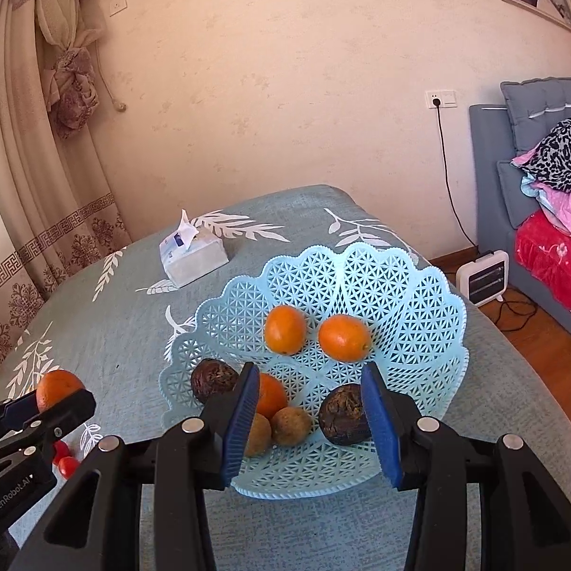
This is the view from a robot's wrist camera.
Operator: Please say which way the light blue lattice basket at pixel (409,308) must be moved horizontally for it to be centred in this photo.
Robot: left
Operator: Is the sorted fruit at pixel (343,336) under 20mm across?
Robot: no
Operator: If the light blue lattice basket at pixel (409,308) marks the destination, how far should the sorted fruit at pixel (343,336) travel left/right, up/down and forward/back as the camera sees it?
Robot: 52mm to the right, 20mm up and 7mm forward
